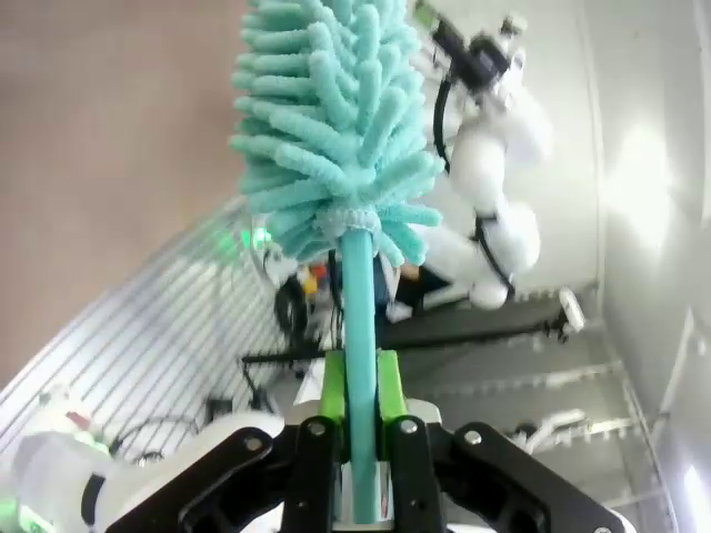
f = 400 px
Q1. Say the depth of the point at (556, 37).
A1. approx. 253.7 centimetres

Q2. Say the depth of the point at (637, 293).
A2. approx. 256.2 centimetres

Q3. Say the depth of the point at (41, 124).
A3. approx. 33.5 centimetres

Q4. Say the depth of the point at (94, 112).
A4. approx. 41.4 centimetres

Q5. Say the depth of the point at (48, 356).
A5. approx. 44.7 centimetres

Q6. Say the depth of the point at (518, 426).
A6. approx. 130.5 centimetres

